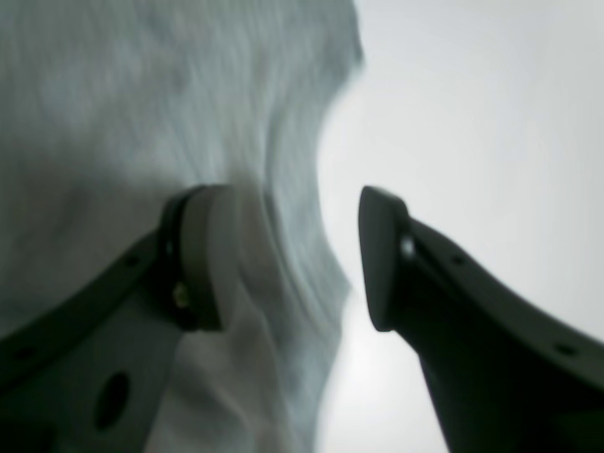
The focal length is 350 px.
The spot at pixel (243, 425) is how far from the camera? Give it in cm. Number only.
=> 16
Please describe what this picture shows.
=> The blurry picture shows two dark gripper fingers in front of a crumpled grey-blue piece of fabric on a plain white surface.
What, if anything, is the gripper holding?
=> Nothing; its jaws are apart
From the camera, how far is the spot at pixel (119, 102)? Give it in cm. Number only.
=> 17
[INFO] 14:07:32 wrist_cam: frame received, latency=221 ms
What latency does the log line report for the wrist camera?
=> The reported latency is 221 ms.
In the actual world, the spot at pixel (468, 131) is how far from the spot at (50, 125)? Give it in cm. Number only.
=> 23
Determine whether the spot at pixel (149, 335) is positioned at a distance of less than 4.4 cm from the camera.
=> No.
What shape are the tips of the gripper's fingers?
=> The tips are blunt with rounded corners.
